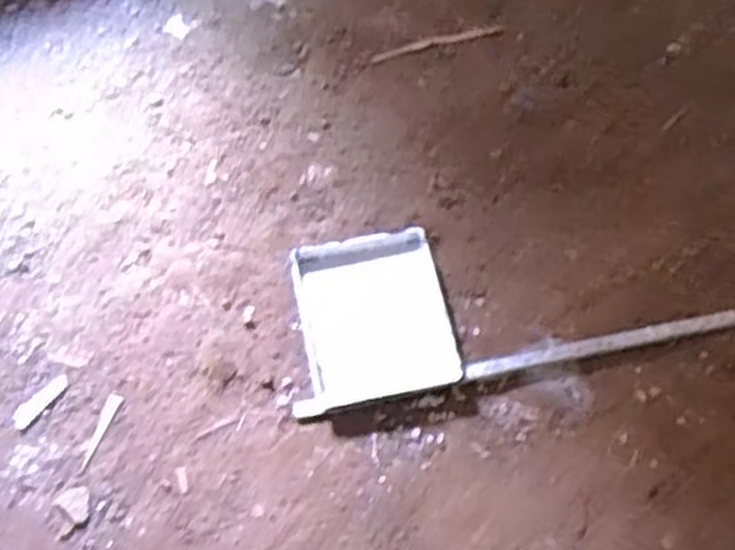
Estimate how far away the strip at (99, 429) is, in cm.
169.6
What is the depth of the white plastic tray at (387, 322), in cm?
174.7
